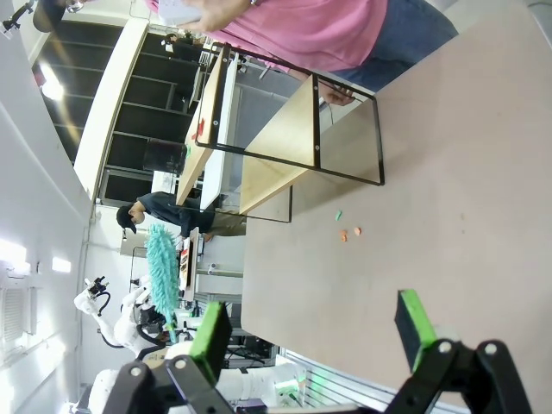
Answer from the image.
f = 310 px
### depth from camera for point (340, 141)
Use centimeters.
72.8 centimeters

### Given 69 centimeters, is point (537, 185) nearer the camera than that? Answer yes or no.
Yes

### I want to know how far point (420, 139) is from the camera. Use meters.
0.496 meters

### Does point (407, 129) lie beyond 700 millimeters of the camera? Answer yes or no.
No

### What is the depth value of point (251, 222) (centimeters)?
123.5 centimeters

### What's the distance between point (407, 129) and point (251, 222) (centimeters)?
81.1 centimeters

